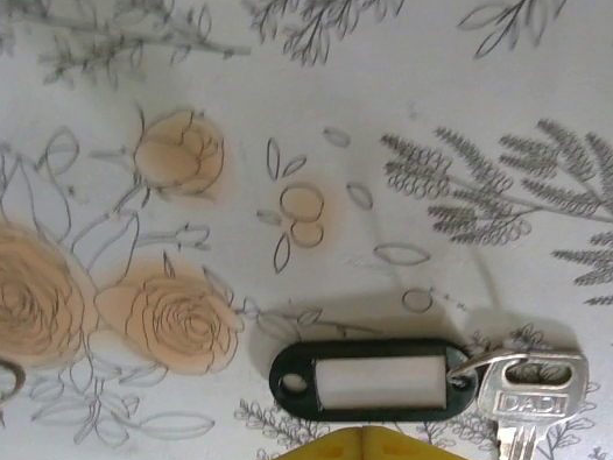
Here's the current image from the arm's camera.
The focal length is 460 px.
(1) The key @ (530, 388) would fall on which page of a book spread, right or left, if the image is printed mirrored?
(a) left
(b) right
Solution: (a) left
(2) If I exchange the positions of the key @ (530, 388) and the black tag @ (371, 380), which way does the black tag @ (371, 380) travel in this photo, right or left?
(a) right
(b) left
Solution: (a) right
